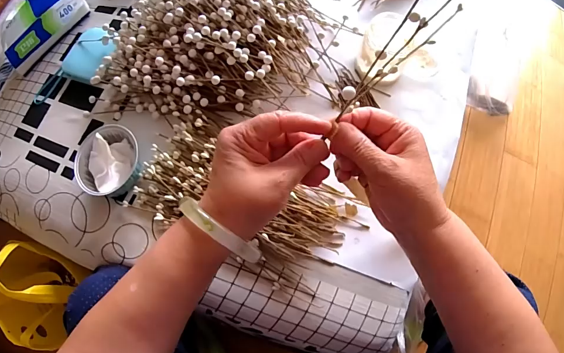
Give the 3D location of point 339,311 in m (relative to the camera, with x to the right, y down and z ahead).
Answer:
(0.060, 0.145, 0.364)

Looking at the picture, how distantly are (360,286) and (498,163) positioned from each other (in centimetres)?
71.2

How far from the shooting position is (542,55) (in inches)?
38.83

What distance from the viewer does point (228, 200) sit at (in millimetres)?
257

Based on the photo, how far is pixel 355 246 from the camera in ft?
1.26

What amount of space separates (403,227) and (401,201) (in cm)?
2.8

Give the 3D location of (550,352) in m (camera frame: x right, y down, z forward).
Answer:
(0.233, 0.153, 0.222)

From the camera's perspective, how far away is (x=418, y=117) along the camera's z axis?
17.25 inches

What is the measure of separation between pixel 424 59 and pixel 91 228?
49.2 cm

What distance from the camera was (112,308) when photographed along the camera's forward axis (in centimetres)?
24.3

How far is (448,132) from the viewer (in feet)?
1.45

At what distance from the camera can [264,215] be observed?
0.864ft

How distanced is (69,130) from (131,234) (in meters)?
0.17

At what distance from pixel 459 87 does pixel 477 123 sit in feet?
1.70

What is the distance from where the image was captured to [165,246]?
0.857 feet

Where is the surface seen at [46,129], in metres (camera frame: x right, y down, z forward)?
(-0.329, -0.071, 0.420)

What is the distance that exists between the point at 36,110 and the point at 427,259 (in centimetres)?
53.5

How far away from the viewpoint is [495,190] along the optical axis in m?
0.82
